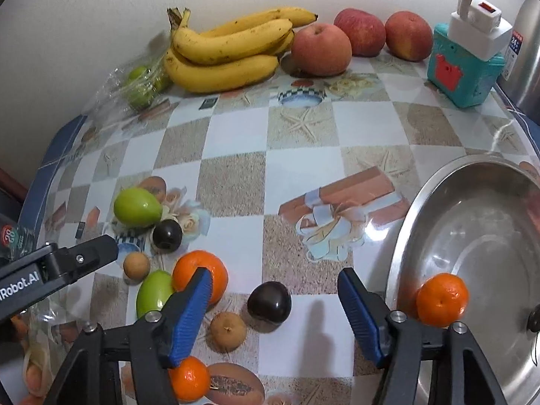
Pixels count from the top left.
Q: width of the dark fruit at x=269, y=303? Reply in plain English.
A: Best guess: 27 mm.
